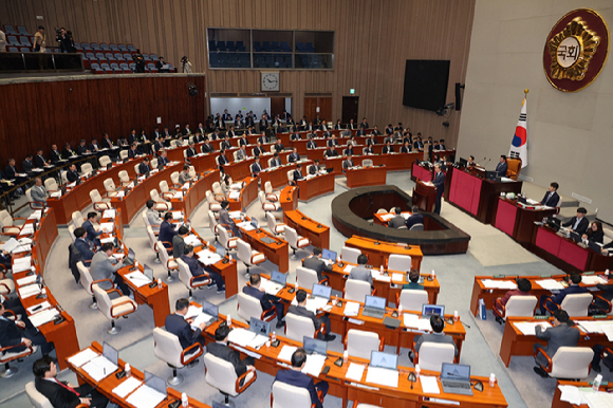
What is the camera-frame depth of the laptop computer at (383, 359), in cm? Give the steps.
Opposite edges: (370, 358), (397, 362)
True size across the view ~ 36.9 cm
Size in pixels = sqrt((397 - 370)**2 + (362 - 358)**2) = 27 px
Focal length ~ 410 px
Distance = focal length * true size / size in pixels = 410 * 36.9 / 27 = 560.3 cm
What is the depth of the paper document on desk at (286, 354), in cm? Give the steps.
Opposite edges: (290, 345), (283, 360)
True size across the view ~ 23.7 cm
Size in pixels = sqrt((290 - 283)**2 + (360 - 345)**2) = 17 px
Distance = focal length * true size / size in pixels = 410 * 23.7 / 17 = 571.6 cm
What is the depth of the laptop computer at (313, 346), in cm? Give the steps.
Opposite edges: (303, 346), (327, 346)
True size across the view ~ 33.5 cm
Size in pixels = 327 - 303 = 24 px
Distance = focal length * true size / size in pixels = 410 * 33.5 / 24 = 572.3 cm
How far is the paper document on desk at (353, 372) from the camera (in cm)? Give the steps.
Opposite edges: (357, 363), (351, 380)
True size across the view ~ 24.0 cm
Size in pixels = sqrt((357 - 351)**2 + (380 - 363)**2) = 18 px
Distance = focal length * true size / size in pixels = 410 * 24.0 / 18 = 546.7 cm
